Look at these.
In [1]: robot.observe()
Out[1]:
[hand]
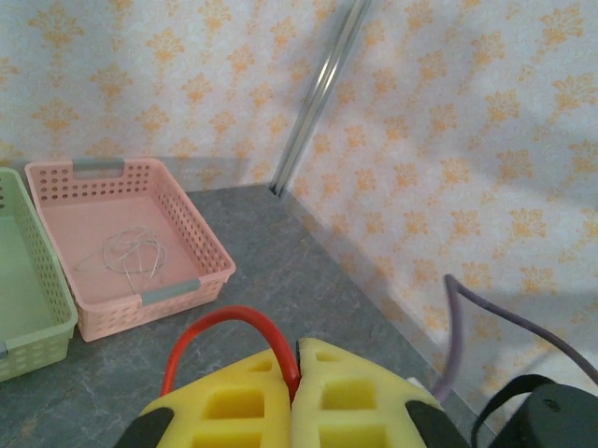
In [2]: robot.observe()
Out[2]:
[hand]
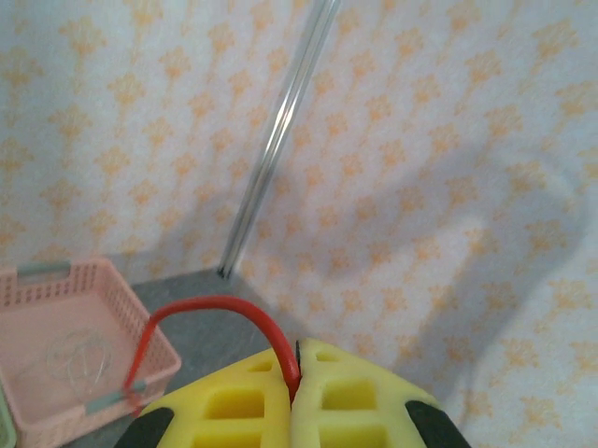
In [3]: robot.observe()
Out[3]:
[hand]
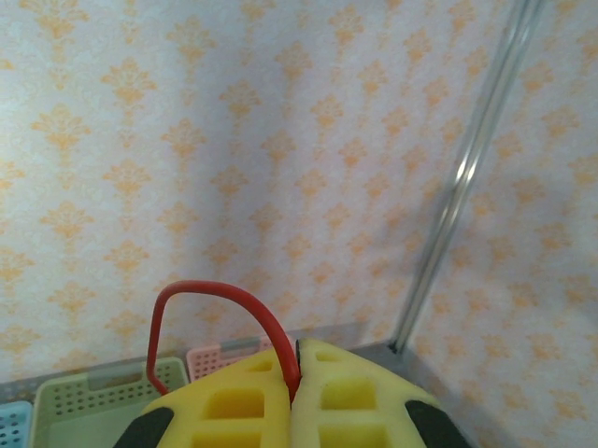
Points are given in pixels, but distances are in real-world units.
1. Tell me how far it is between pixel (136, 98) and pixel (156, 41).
0.072 m
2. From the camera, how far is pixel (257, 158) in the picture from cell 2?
It's about 0.869 m away.
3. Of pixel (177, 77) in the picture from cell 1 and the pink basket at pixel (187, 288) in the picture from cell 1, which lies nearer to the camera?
Looks like the pink basket at pixel (187, 288) in the picture from cell 1.
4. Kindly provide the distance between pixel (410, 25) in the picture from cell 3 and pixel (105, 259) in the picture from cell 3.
I get 0.586 m.
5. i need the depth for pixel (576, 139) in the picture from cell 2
Approximately 0.521 m.
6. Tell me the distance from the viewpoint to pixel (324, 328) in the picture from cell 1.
The camera is 0.630 m from pixel (324, 328) in the picture from cell 1.
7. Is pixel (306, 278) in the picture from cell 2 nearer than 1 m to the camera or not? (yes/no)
yes
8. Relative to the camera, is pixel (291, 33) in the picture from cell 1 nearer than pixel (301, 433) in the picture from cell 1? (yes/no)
no
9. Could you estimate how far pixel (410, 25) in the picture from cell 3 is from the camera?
The camera is 0.576 m from pixel (410, 25) in the picture from cell 3.
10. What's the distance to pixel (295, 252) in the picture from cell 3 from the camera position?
0.680 m from the camera.
